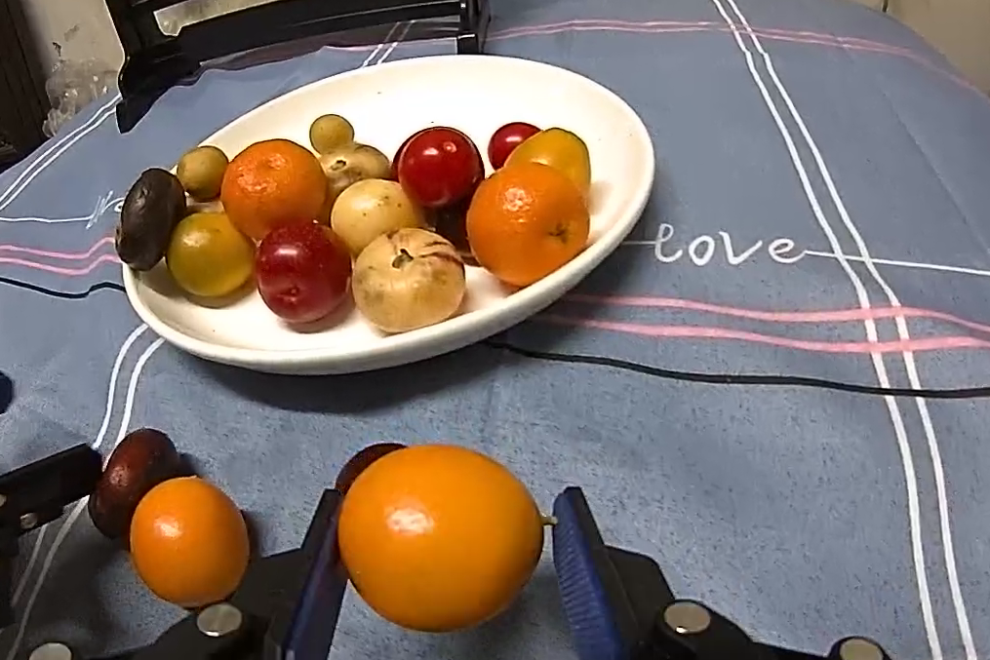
How much jaw opening does the smooth round orange located at 440,533 require?
Options: 1.9 centimetres | 1.0 centimetres | 3.6 centimetres | 6.6 centimetres
Answer: 3.6 centimetres
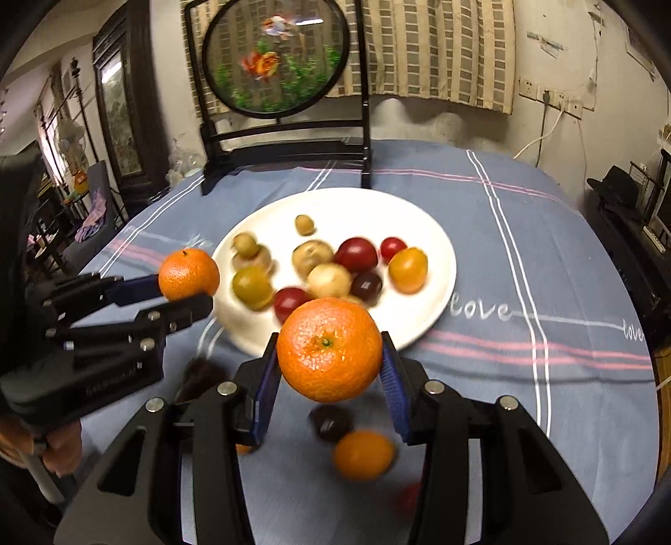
How much jaw opening does the orange-yellow fruit located at 329,343 require?
Options: 9.0 centimetres | 4.2 centimetres
Answer: 4.2 centimetres
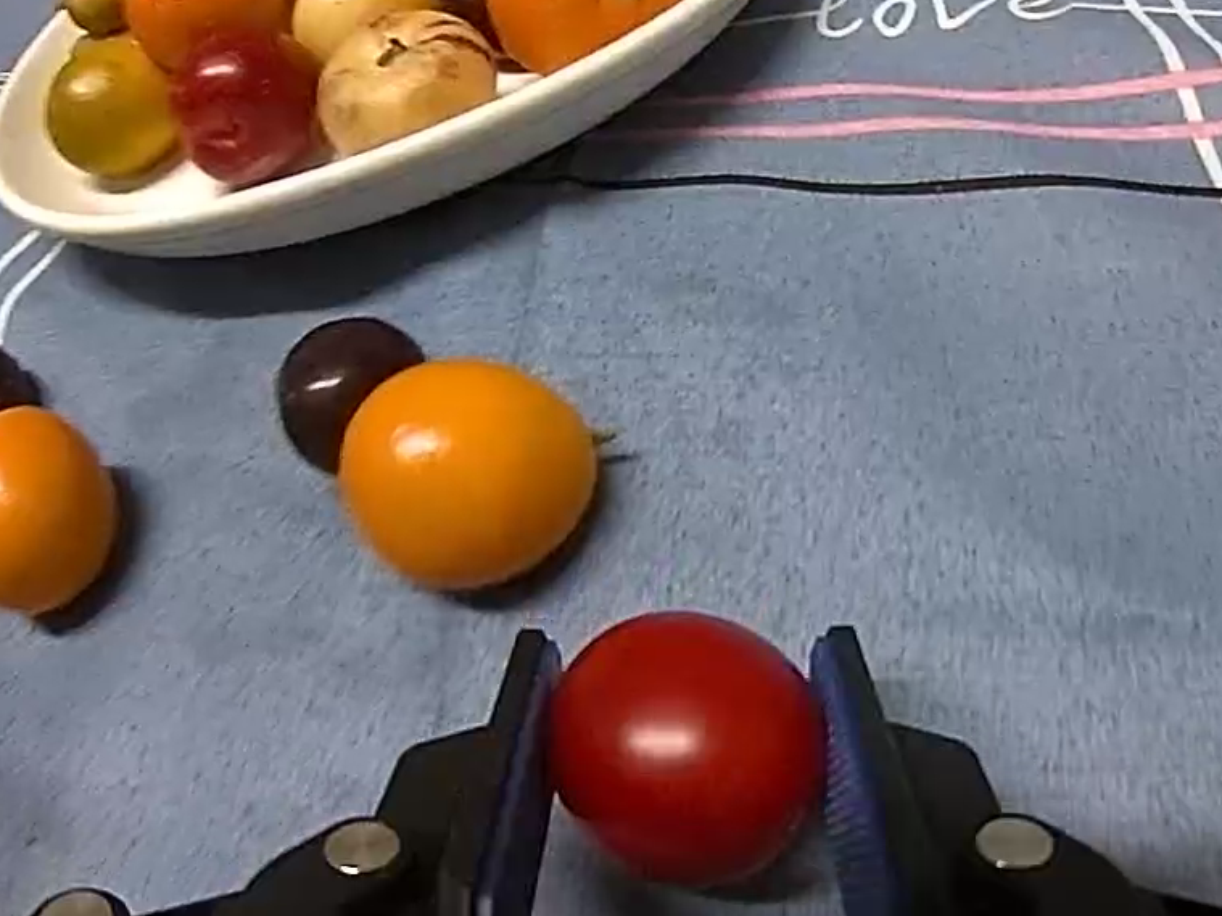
How much jaw opening does the red tomato located at 683,741 require?
Options: 6.3 centimetres | 3.2 centimetres | 25.0 centimetres | 12.6 centimetres
Answer: 3.2 centimetres
